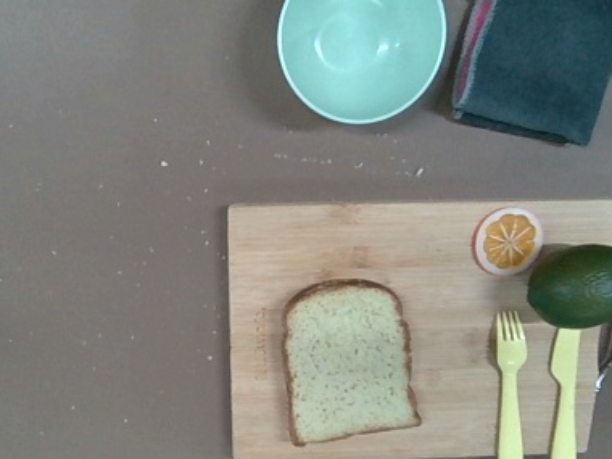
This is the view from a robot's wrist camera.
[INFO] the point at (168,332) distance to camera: 0.539 m
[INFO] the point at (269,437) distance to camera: 0.557 m
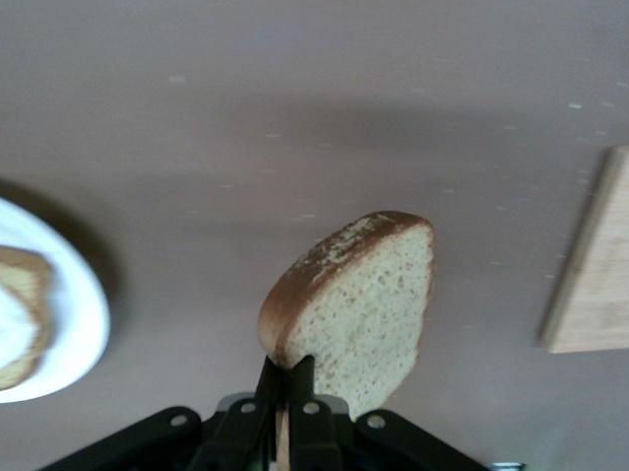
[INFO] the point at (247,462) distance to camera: 0.091 m
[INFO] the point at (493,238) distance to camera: 0.379 m
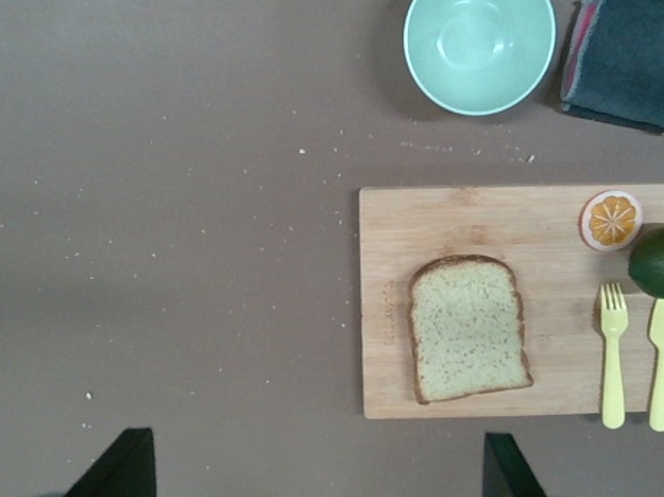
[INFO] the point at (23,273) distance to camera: 0.563 m
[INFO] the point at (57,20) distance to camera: 0.495 m
